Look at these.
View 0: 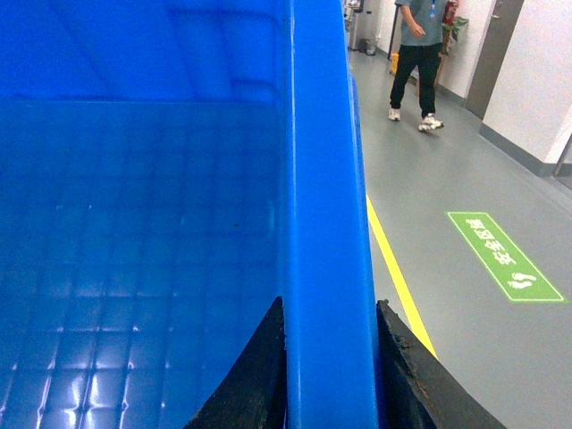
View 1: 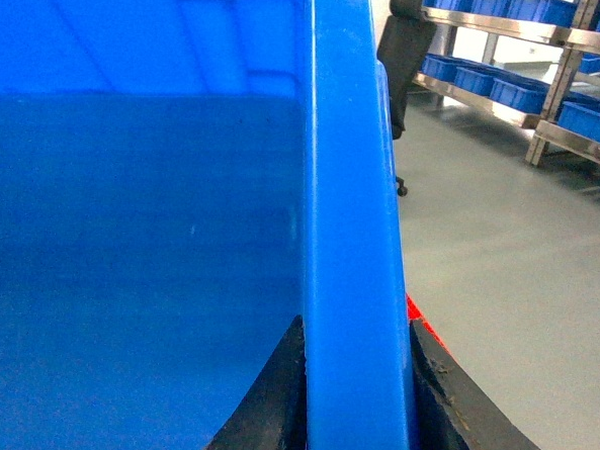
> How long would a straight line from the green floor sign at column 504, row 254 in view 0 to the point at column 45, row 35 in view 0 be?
approximately 213.6 cm
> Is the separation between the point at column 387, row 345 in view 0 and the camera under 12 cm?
yes
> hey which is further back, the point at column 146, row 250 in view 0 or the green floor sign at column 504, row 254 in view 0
the green floor sign at column 504, row 254 in view 0
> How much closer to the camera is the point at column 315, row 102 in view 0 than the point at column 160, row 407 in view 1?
12.0 cm
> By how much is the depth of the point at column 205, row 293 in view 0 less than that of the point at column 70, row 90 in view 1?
6.7 cm
